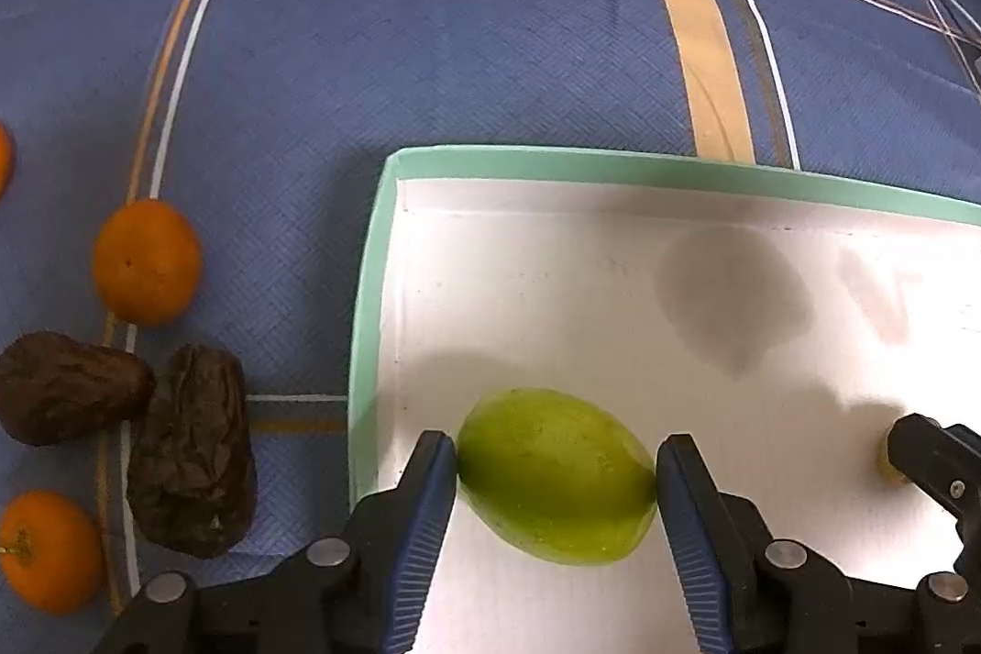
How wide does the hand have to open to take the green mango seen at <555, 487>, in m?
0.047 m.

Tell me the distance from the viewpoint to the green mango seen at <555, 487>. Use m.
0.109 m.

